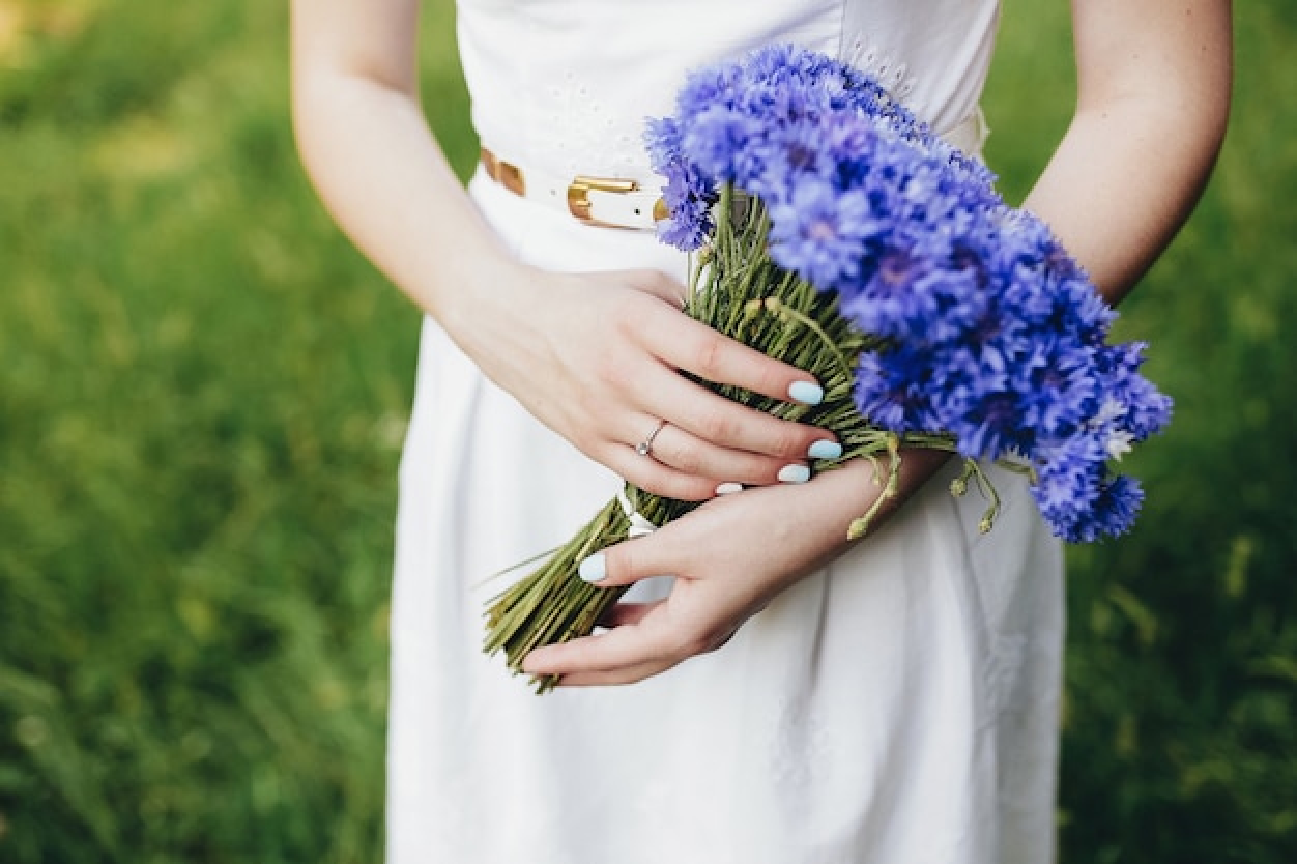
Q: Hey, how wide's the bouquet at pixel (871, 313)?
A: 23.0 centimeters
